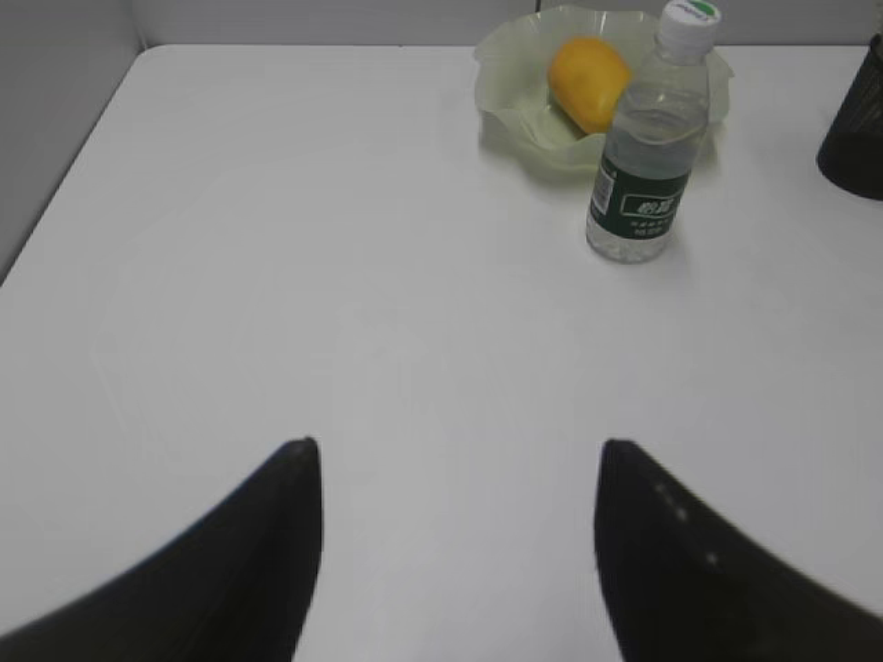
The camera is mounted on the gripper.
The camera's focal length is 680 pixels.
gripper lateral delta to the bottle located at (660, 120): right: 12.3 cm
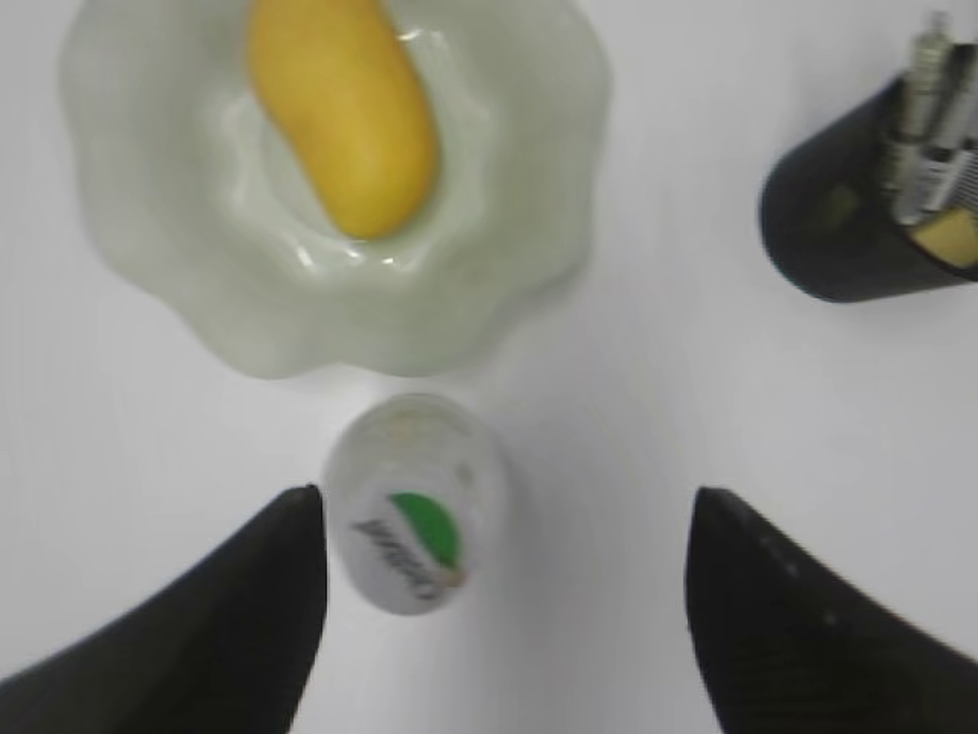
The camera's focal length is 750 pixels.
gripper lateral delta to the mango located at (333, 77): left: 6.3 cm
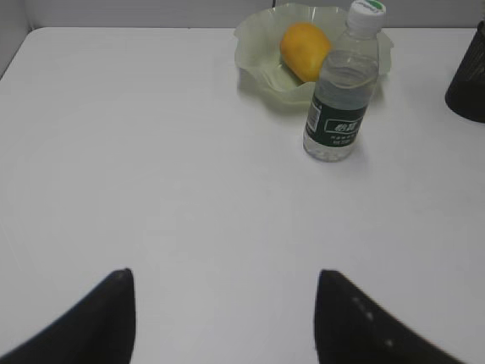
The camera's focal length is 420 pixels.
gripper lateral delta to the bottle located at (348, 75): right: 12.3 cm
